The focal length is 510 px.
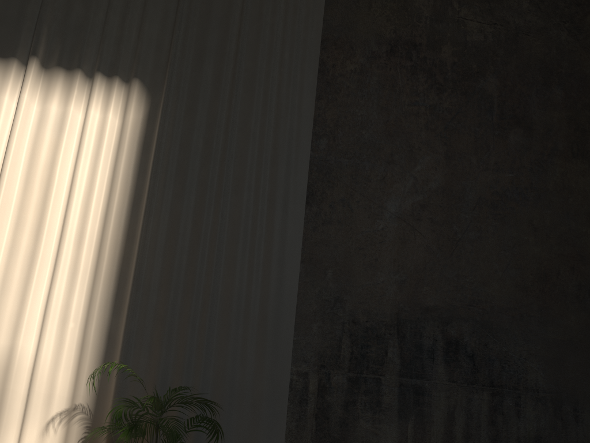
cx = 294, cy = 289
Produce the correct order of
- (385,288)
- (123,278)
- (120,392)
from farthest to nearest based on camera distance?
(385,288) > (123,278) > (120,392)

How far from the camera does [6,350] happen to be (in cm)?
461

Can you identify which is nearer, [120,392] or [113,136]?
[120,392]

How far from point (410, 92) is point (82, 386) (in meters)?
4.85

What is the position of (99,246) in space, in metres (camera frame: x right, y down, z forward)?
(-1.91, -0.43, 4.95)

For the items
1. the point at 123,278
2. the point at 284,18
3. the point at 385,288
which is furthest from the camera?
the point at 284,18

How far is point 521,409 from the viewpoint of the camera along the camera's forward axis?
539cm

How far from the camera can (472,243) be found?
18.8 ft

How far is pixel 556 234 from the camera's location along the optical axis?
19.4 feet

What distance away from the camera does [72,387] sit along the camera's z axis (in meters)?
4.64

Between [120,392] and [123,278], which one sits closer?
[120,392]

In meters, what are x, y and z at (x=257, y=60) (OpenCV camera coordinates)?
(-0.41, -2.55, 5.62)

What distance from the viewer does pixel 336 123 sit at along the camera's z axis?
580 cm

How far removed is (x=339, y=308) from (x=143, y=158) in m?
2.55

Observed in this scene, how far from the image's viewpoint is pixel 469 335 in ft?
18.0

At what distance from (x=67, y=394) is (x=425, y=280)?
3778mm

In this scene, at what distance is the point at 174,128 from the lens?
5.32 m

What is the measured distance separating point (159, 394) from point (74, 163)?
8.17 ft

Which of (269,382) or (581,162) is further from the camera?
(581,162)

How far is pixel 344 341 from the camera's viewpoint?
5267 millimetres

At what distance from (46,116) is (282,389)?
362 cm

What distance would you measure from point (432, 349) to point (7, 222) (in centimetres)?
446

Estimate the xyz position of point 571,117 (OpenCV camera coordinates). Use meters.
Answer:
(3.45, -2.14, 6.32)
